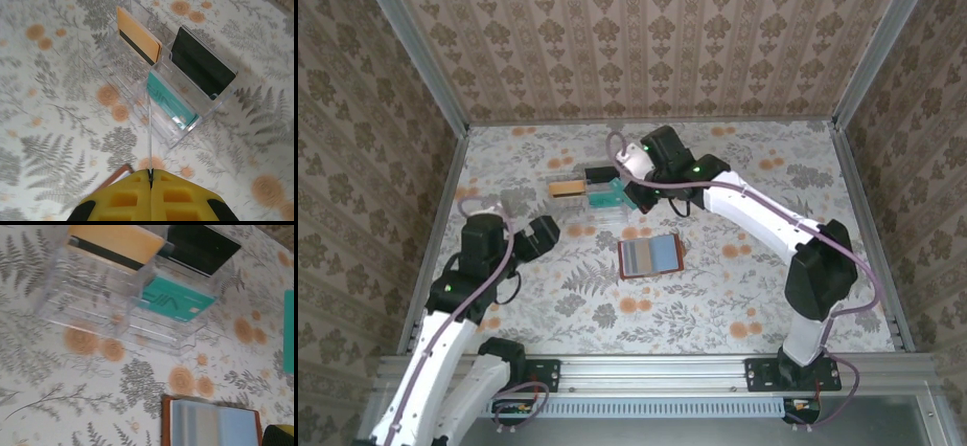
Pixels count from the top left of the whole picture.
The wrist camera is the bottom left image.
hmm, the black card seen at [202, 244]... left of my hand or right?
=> Right.
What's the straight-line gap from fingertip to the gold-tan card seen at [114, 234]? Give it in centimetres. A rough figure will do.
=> Roughly 23 cm.
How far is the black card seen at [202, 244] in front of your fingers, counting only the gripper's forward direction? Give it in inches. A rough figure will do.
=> Roughly 10 in.
